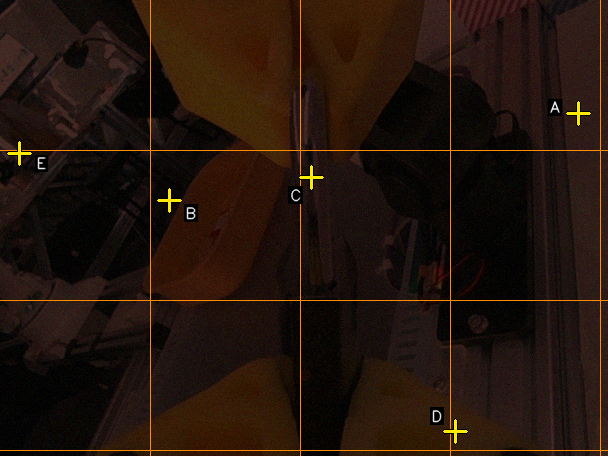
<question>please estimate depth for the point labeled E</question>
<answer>358.0 centimeters.</answer>
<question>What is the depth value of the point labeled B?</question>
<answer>333.2 centimeters.</answer>
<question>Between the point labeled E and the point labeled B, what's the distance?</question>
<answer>119.3 centimeters.</answer>
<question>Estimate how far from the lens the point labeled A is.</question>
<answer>42.5 centimeters.</answer>
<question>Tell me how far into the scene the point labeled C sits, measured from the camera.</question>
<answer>7.4 centimeters.</answer>
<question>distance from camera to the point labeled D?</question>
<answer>6.9 centimeters.</answer>
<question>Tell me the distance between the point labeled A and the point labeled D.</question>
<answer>43.2 centimeters.</answer>
